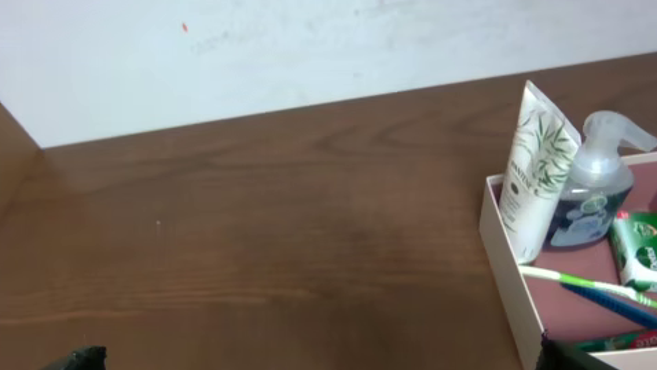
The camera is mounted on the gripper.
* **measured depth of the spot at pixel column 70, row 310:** 545 mm
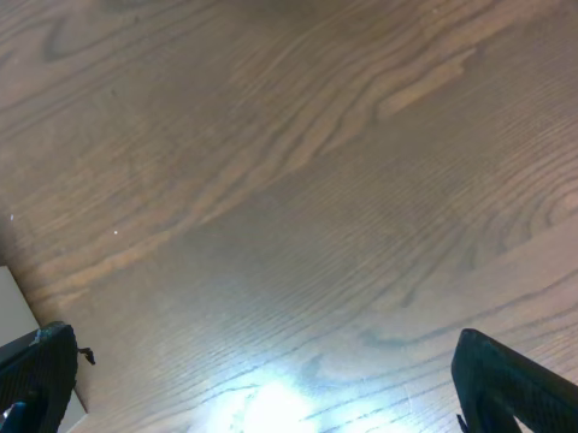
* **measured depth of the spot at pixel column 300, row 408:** 411 mm
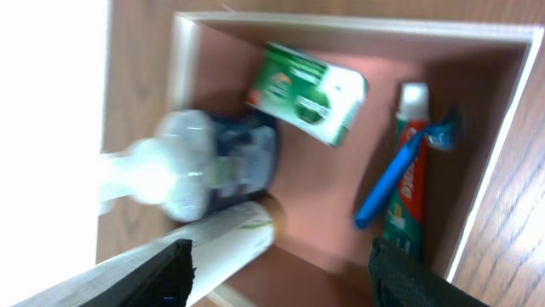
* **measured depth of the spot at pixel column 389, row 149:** 209 mm
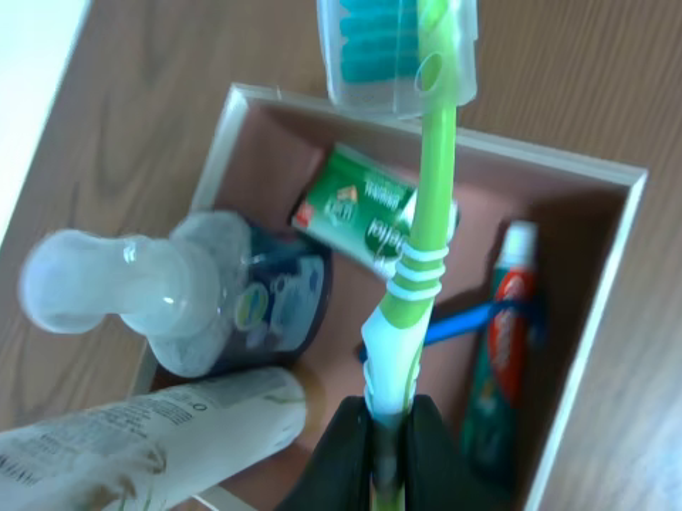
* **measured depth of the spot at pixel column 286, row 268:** 244 mm
